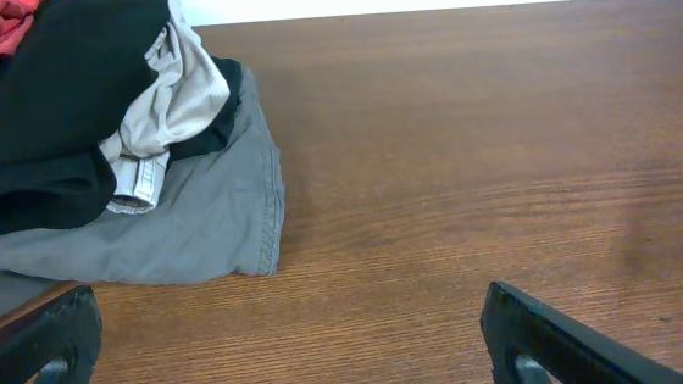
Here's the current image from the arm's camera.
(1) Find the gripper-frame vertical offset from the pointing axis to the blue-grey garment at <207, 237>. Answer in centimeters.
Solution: 7.5 centimetres down.
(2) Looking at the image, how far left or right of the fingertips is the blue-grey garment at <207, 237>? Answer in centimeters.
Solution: 5.3 centimetres to the left.
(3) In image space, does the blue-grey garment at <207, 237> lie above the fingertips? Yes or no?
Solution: Yes.
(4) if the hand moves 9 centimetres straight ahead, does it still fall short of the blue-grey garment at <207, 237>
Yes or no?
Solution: Yes.
